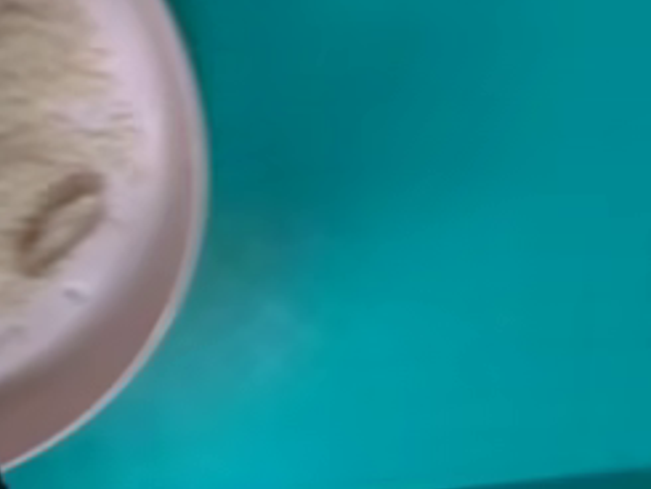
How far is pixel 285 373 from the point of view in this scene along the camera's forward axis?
0.261 metres

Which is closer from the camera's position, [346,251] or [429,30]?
[429,30]

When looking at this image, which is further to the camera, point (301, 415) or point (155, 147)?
point (301, 415)

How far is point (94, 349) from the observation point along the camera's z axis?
23.3 centimetres

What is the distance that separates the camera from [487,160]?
23.7cm

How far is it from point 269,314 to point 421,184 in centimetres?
5.7

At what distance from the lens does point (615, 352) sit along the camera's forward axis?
0.273 metres

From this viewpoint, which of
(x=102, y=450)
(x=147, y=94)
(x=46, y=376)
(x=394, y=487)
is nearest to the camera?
(x=147, y=94)

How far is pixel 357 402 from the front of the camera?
269 mm

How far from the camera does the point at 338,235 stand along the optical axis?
0.242 metres

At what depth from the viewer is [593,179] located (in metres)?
0.244

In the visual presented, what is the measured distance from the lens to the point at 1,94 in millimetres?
202

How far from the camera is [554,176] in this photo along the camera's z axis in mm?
242

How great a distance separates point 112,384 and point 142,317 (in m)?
0.018

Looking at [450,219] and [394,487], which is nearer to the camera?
[450,219]

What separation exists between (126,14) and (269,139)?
4.9 cm

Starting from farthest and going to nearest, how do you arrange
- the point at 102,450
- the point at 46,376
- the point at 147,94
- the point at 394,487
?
the point at 394,487, the point at 102,450, the point at 46,376, the point at 147,94

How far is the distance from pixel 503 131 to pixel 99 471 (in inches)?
6.14

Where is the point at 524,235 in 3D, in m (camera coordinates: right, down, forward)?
(0.058, -0.003, 0.249)

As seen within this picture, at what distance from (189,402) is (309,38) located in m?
0.114

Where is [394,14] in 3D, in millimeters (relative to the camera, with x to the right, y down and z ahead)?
(18, -58, 215)

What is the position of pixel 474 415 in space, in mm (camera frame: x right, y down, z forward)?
(48, 55, 278)

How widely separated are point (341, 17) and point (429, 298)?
0.088m
